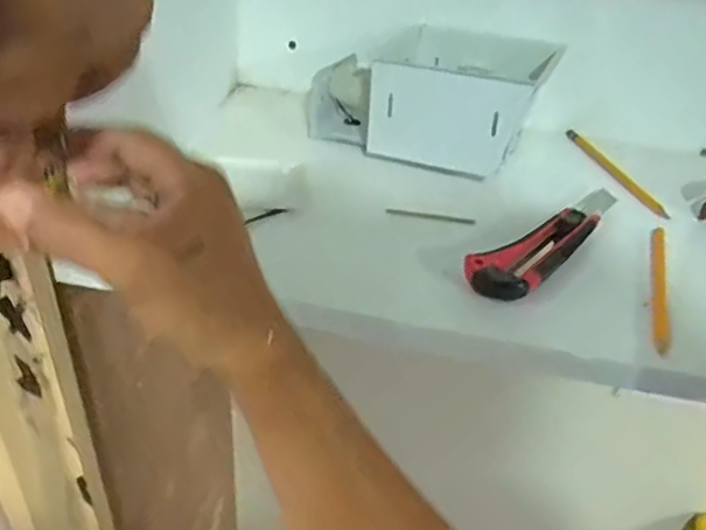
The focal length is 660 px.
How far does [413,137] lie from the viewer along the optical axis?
55.2 cm

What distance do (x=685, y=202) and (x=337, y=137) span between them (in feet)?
1.007

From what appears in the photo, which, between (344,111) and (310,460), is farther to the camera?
(344,111)

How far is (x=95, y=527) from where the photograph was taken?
0.556 m

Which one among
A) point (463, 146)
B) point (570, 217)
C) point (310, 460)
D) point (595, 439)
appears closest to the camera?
point (310, 460)

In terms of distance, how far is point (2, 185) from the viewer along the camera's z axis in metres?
0.279

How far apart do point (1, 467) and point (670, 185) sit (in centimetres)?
56.8

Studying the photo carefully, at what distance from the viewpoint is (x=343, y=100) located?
0.615 meters

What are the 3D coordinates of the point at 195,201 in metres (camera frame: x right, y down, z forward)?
(-0.075, -0.030, 0.315)

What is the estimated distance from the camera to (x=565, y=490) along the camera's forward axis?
3.897ft

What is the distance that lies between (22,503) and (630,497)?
96.2 cm

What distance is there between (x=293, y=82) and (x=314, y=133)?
0.104 m

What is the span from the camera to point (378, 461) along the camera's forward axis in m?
0.342

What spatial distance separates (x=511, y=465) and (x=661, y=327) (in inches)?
35.53

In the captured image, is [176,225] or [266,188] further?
[266,188]

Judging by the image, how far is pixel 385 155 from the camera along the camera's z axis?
1.863ft

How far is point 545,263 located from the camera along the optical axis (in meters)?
0.489

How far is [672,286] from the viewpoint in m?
0.461

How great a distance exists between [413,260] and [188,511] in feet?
1.821

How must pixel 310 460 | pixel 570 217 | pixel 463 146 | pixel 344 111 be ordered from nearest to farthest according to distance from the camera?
pixel 310 460 → pixel 570 217 → pixel 463 146 → pixel 344 111

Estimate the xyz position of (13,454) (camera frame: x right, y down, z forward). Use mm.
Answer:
(-218, 122, 426)

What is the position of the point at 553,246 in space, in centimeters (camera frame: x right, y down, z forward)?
(14.8, -1.3, 49.0)

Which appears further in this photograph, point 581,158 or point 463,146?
point 581,158
